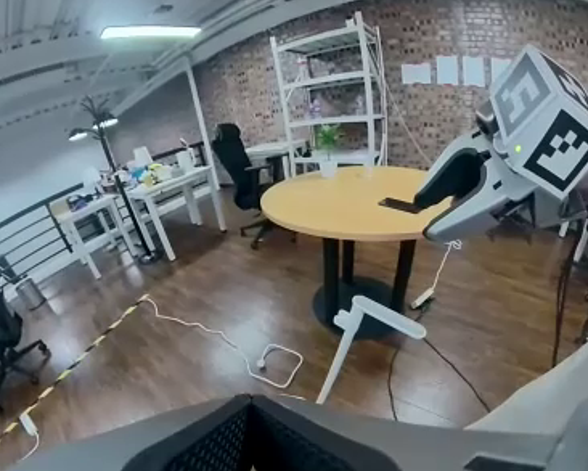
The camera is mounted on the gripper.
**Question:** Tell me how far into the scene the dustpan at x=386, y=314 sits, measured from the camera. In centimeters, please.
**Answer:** 37 centimeters

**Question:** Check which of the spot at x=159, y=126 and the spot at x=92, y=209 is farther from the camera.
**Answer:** The spot at x=159, y=126

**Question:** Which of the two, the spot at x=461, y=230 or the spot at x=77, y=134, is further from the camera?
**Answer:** The spot at x=77, y=134

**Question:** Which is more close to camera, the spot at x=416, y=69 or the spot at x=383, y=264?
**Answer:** The spot at x=383, y=264

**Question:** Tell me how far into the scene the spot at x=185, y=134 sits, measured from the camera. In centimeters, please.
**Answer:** 462 centimeters

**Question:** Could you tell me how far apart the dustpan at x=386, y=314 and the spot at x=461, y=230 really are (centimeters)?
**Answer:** 20 centimeters

